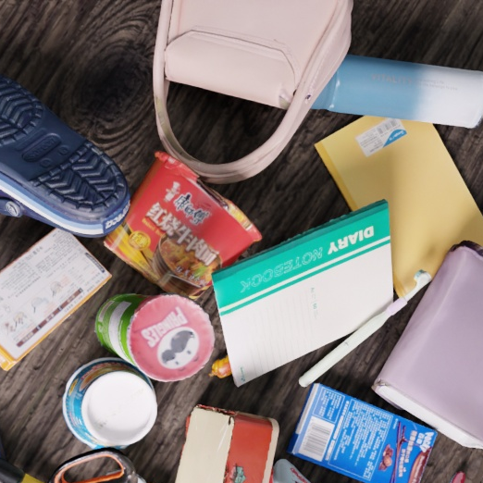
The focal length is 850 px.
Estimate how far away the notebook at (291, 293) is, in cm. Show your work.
Edges: (221, 332), (391, 254)
Physical span parallel to the image plane ≈ 19.9 cm
Span in the image = √((391 − 221)² + (332 − 254)²) = 187 px
Distance from the camera = focal length × physical span / span in the image = 850 × 19.9 / 187 = 90.5 cm
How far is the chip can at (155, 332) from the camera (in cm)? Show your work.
Edges: (97, 338), (215, 338)
Physical span parallel to the image plane ≈ 11.0 cm
Span in the image = 215 − 97 = 118 px
Distance from the camera = focal length × physical span / span in the image = 850 × 11.0 / 118 = 79.2 cm
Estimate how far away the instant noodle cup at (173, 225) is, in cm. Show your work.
Edges: (153, 162), (259, 241)
Physical span parallel to the image plane ≈ 13.5 cm
Span in the image = √((259 − 153)² + (241 − 162)²) = 132 px
Distance from the camera = focal length × physical span / span in the image = 850 × 13.5 / 132 = 86.9 cm
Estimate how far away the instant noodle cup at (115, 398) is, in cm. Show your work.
Edges: (61, 403), (157, 403)
Physical span parallel to the image plane ≈ 9.5 cm
Span in the image = 157 − 61 = 96 px
Distance from the camera = focal length × physical span / span in the image = 850 × 9.5 / 96 = 84.1 cm
